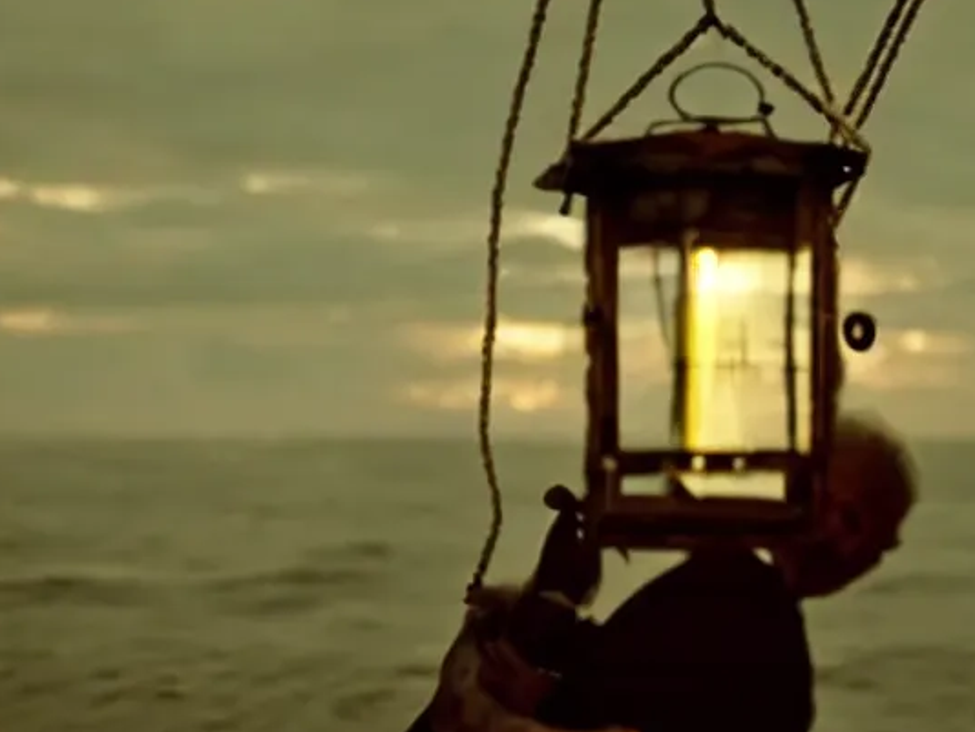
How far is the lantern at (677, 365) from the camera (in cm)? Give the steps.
Edges: (693, 128), (693, 547)
Actual size ≈ 37.0 cm
Size in the image = 547 - 128 = 419 px
Focal length ≈ 1600 px
Depth = focal length * actual size / size in the image = 1600 * 37.0 / 419 = 141.3 cm
